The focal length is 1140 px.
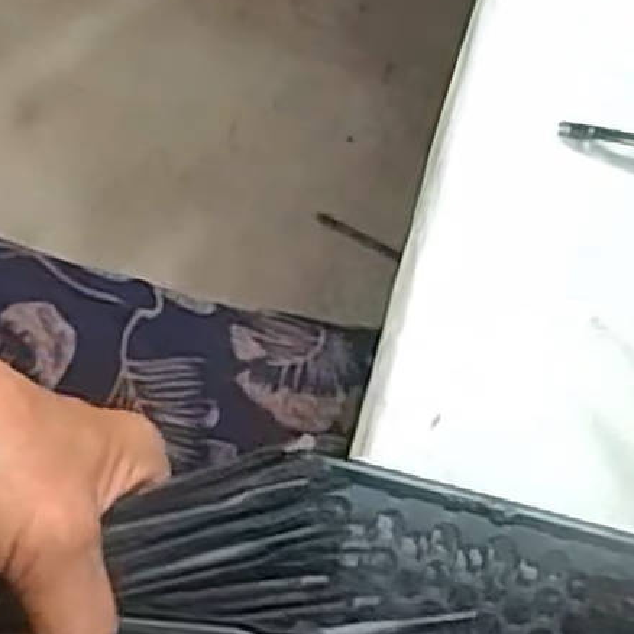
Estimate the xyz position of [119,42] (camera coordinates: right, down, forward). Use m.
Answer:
(-0.192, -0.268, 1.104)

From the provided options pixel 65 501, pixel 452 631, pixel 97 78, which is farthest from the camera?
pixel 97 78

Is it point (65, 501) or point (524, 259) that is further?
point (524, 259)

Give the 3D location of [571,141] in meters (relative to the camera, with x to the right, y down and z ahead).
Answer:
(0.108, -0.075, 0.476)

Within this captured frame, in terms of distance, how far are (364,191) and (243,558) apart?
729 millimetres

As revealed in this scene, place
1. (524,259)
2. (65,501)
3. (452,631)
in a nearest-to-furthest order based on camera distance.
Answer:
(65,501), (452,631), (524,259)

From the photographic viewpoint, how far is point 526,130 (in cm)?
47.5

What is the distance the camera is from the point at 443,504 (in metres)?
0.364

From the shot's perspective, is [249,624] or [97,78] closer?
[249,624]

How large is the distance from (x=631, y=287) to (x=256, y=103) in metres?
0.675

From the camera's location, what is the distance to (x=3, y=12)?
111.3 cm

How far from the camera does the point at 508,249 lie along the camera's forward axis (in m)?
0.467

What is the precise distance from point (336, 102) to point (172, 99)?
158mm

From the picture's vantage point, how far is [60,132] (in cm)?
109.7

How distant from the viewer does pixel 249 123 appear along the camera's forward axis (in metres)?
1.079

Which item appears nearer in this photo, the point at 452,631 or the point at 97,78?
the point at 452,631

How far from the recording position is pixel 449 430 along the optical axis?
0.453 m

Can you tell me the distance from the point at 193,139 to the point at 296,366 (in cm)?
63.1

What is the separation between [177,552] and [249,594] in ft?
0.082

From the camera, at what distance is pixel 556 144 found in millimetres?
475

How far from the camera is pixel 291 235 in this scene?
3.446 ft

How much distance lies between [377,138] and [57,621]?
79.5cm

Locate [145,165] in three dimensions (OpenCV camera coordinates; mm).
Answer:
(-162, -144, 1083)
